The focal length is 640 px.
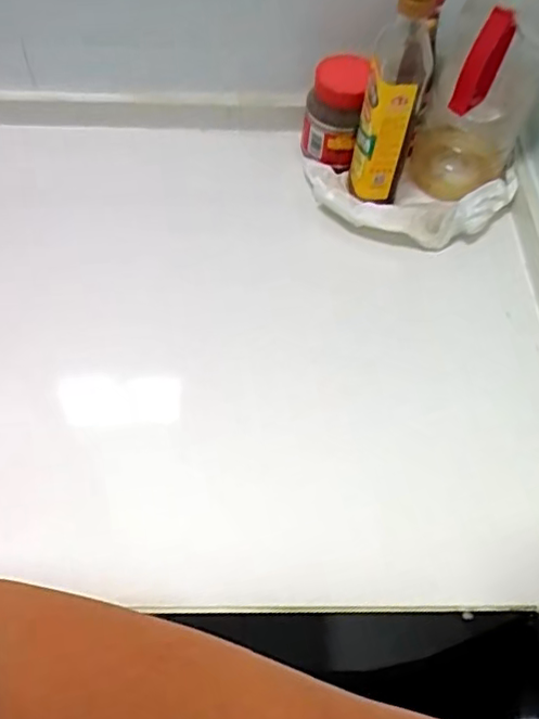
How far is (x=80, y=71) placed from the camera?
79.9cm

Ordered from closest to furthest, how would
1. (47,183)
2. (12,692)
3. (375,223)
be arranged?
(12,692)
(375,223)
(47,183)

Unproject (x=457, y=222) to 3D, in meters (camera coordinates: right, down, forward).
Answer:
(0.207, -0.151, 0.706)

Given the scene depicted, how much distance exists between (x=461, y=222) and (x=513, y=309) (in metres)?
0.111

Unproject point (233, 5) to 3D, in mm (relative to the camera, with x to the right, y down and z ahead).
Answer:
(-37, -370, 670)

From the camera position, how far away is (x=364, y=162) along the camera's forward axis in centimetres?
70.5

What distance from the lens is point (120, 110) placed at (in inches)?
31.83

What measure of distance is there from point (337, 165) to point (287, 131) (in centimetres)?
9.9

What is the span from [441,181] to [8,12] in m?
0.514

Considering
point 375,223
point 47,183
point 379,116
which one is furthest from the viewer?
point 47,183

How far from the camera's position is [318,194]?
72.7cm

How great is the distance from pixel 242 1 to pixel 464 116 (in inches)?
10.32

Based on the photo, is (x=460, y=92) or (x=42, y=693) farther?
(x=460, y=92)

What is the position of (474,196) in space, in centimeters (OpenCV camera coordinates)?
(23.0, -18.3, 72.1)

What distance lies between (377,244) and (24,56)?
0.472 meters

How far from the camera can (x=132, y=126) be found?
2.717 feet

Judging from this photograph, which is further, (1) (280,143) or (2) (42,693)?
(1) (280,143)

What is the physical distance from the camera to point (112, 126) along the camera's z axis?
0.828m

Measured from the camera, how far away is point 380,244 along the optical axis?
2.438 feet

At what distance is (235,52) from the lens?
792 millimetres

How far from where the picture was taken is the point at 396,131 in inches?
26.07

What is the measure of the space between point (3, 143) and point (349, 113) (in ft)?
1.505
